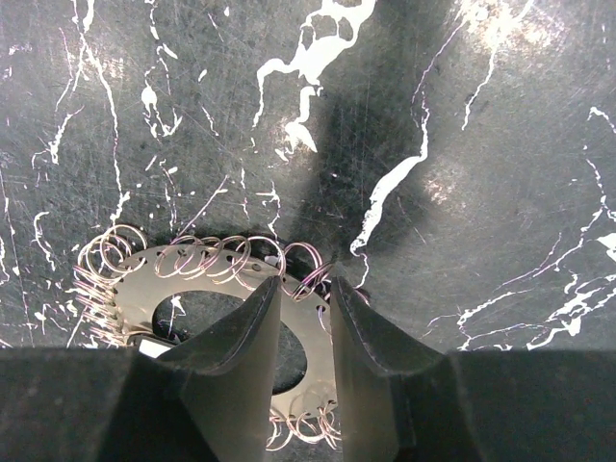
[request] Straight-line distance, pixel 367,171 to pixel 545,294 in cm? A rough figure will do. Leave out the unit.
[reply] 9
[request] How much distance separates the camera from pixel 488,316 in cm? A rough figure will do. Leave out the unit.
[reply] 16
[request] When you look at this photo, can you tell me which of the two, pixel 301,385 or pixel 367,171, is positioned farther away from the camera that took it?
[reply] pixel 301,385
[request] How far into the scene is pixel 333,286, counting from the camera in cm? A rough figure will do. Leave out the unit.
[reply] 13
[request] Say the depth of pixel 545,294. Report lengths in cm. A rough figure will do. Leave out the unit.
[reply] 15
